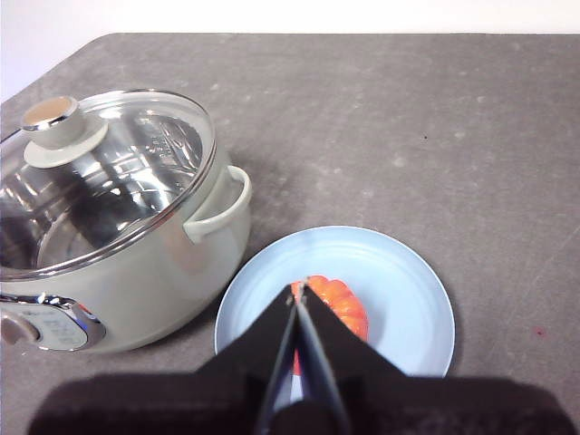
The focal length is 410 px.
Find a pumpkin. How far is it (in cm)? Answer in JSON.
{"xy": [338, 303], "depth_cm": 31.8}
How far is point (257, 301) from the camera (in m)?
0.39
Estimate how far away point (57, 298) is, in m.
0.29
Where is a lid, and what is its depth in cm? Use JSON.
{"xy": [109, 178], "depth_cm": 44.3}
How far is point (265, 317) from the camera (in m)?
0.10
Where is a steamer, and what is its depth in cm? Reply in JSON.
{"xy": [172, 262], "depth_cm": 31.9}
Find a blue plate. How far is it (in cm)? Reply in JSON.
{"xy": [400, 289], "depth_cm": 37.5}
